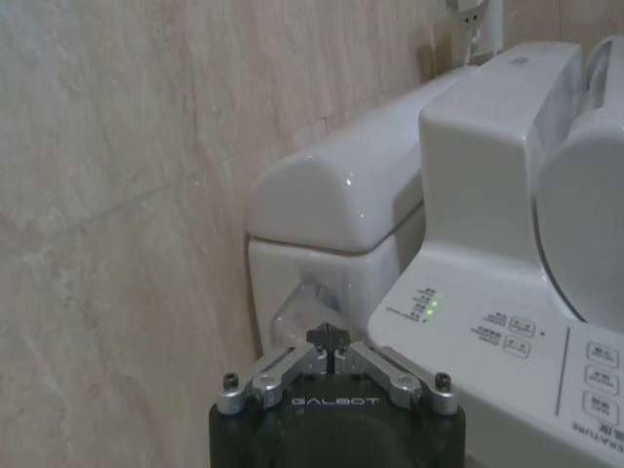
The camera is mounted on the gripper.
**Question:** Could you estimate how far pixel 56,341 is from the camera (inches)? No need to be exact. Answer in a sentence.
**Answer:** The depth is 10 in.

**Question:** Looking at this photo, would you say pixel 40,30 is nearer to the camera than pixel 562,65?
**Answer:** yes

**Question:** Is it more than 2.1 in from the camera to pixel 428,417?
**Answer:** yes

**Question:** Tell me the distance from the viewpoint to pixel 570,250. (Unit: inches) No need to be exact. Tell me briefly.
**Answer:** 7 in, roughly.

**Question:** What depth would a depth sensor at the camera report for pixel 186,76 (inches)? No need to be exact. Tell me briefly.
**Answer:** Roughly 13 in.

